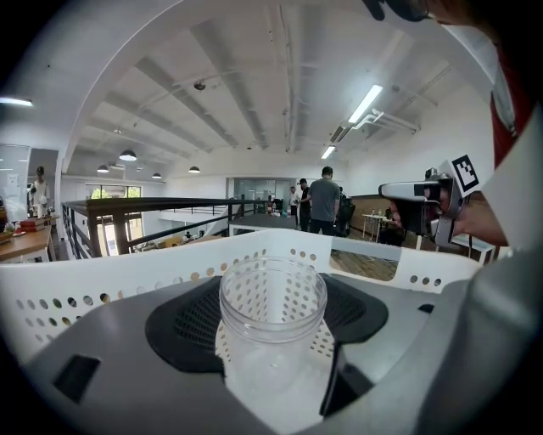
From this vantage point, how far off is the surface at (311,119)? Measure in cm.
326.4 cm
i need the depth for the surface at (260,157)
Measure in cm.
610.2 cm
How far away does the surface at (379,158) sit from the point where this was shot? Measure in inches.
127.9 in
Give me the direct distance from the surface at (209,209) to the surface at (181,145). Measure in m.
3.651 m
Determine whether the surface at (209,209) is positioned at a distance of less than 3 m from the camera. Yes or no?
No
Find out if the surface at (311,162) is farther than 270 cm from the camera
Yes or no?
Yes
